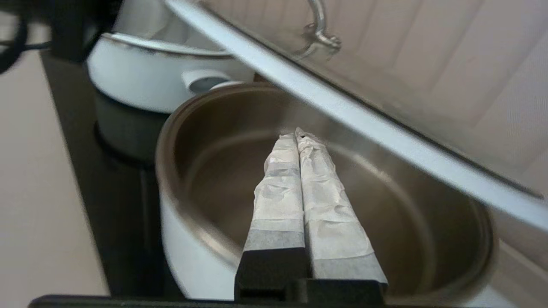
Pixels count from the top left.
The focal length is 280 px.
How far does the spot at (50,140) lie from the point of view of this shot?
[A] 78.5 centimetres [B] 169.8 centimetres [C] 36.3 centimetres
C
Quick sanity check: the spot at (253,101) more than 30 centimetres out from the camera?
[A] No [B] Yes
B
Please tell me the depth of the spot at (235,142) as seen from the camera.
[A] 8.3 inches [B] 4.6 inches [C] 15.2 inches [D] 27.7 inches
C
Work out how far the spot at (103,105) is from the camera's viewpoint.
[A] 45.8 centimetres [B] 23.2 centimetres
A
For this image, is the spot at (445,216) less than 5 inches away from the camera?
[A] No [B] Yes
A
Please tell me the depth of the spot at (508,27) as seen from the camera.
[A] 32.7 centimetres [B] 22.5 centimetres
A
